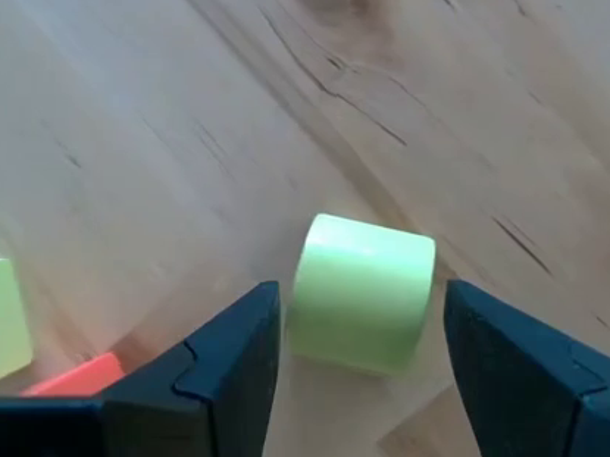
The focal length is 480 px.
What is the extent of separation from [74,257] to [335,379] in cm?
7.8

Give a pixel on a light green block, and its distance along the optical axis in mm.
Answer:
(357, 265), 105 mm

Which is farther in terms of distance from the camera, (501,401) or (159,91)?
(159,91)

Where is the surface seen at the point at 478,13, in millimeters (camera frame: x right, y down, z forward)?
(44, -54, 117)

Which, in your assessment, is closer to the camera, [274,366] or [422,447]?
[274,366]

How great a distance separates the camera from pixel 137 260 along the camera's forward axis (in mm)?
130

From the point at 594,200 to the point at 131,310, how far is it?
0.405 feet

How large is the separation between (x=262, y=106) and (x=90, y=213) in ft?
0.182

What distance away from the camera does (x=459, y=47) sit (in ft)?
0.387

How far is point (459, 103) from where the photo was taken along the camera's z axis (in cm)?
11.9

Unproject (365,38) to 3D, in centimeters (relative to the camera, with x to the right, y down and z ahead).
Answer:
(1.6, -4.9, 12.1)

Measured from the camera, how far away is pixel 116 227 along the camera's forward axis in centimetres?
13.1

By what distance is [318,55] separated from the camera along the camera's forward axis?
0.123 metres

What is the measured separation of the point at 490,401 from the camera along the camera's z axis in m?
0.083

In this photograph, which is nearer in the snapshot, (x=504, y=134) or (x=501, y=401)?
(x=501, y=401)

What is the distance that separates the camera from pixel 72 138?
0.132 m

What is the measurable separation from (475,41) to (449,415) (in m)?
0.095

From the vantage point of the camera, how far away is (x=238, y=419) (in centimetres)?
7.1
